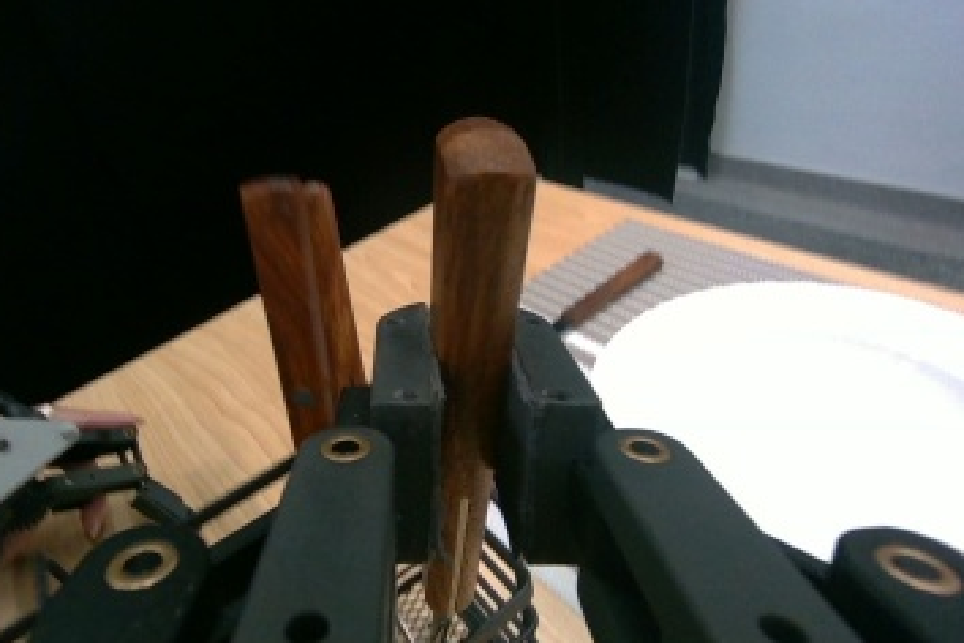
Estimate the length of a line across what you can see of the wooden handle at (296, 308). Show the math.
Real size ≈ 2.5 cm
Opposite edges: (267, 314), (349, 298)
Size in pixels = √((349 − 267)² + (314 − 298)²) = 84 px
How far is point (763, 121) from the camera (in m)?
1.69
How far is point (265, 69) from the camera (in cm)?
108.5
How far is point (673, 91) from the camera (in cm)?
131.2
